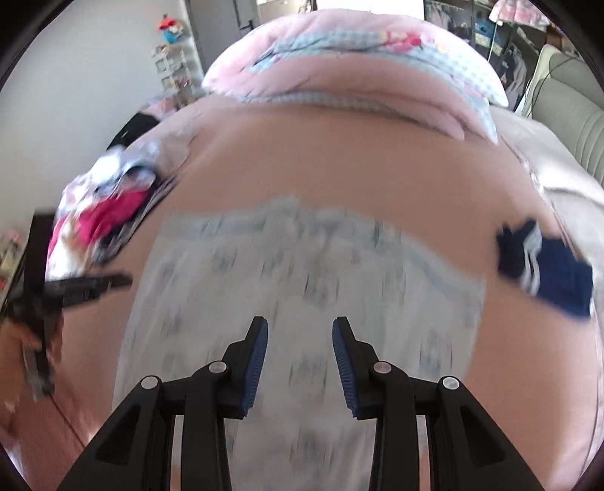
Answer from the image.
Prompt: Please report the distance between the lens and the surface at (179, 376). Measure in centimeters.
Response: approximately 20.5 cm

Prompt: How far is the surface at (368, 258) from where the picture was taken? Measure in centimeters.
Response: approximately 27.0 cm

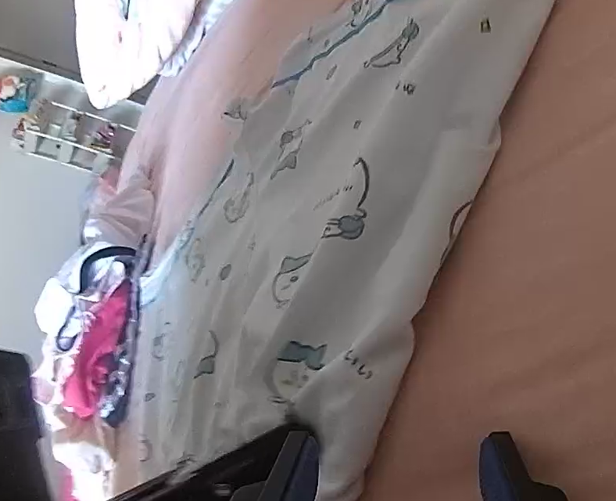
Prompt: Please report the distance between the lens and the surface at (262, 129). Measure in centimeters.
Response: approximately 34.7 cm

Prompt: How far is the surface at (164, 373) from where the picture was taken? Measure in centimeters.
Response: approximately 37.5 cm

